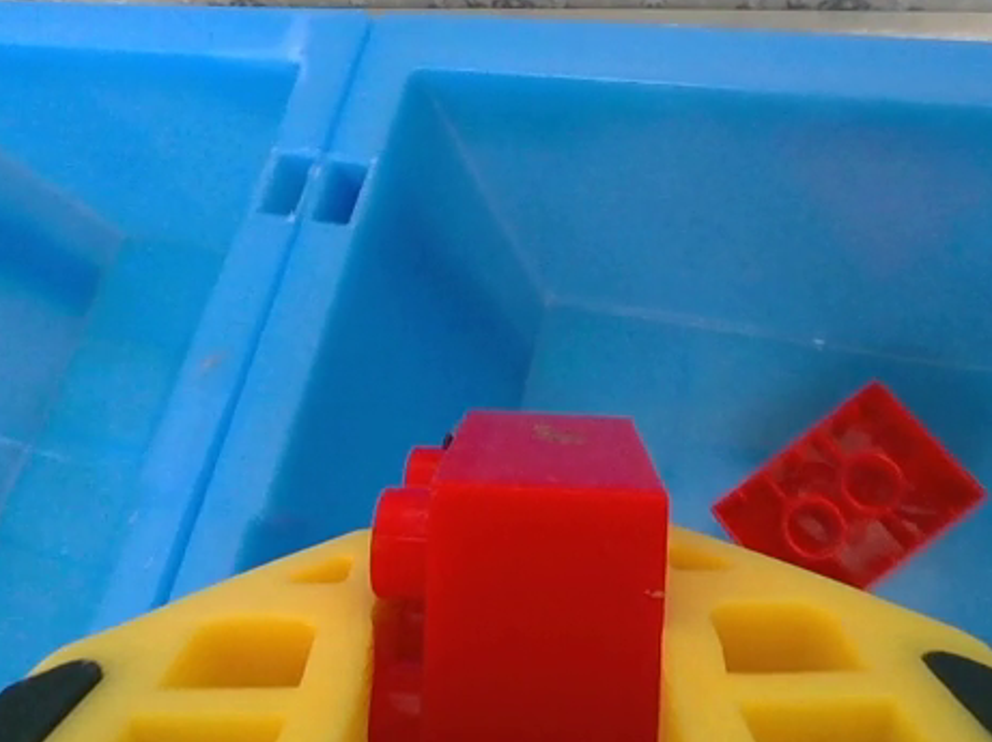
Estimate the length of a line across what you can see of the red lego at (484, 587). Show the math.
Actual size ~ 2.4 cm
Edges: (372, 586), (663, 589)
Size in pixels = sqrt((663 - 372)**2 + (589 - 586)**2) = 291 px
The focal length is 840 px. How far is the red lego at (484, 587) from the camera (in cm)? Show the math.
Distance = focal length * actual size / size in pixels = 840 * 2.4 / 291 = 6.9 cm
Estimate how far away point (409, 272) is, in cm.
15.4
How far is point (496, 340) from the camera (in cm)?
20.2
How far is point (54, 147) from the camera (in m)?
0.224
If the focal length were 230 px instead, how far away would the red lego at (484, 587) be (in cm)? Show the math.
Distance = focal length * actual size / size in pixels = 230 * 2.4 / 291 = 1.9 cm
